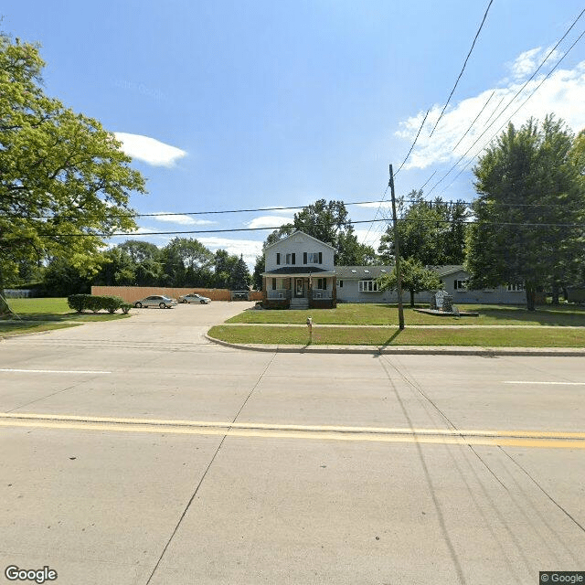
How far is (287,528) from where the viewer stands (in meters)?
2.59

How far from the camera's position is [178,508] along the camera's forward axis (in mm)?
2818

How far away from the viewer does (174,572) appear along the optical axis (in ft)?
7.04

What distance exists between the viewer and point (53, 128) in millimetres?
19750

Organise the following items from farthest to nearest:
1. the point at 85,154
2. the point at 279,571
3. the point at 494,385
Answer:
the point at 85,154 → the point at 494,385 → the point at 279,571

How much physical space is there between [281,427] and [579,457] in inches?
137

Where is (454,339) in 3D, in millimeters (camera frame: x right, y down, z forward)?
(6304, 1829, 13172)

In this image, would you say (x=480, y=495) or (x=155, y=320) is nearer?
(x=480, y=495)

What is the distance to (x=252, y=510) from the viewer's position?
2807 millimetres

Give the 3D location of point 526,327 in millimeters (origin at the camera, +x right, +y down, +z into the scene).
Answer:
(11585, 1739, 16750)

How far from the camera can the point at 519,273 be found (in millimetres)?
27250

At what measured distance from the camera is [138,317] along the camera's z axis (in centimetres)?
2475

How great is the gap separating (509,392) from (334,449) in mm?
4547

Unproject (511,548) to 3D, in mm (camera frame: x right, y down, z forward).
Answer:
(1544, 1808, 2391)

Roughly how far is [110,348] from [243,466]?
10.2m

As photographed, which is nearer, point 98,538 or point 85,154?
point 98,538

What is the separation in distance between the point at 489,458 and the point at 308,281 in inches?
1169

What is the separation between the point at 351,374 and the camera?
820 centimetres

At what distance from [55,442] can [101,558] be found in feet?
7.87

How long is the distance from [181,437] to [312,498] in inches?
81.1

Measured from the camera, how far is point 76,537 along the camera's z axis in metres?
2.47

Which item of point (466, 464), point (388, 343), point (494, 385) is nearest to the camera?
point (466, 464)
